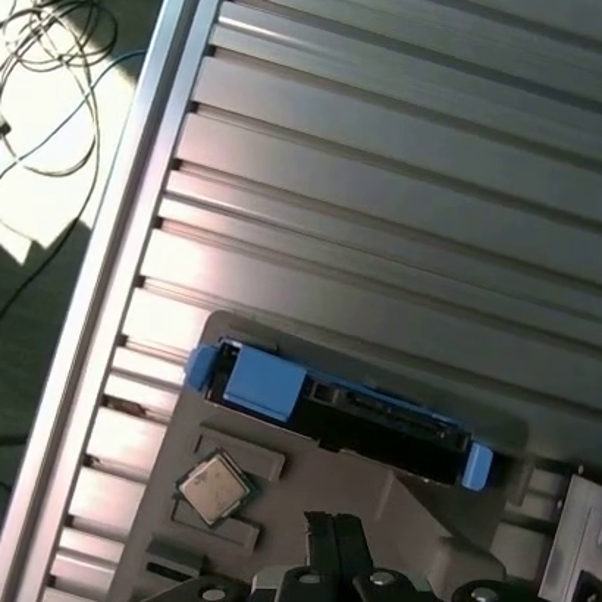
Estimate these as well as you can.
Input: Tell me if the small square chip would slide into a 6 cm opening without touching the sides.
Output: Yes.
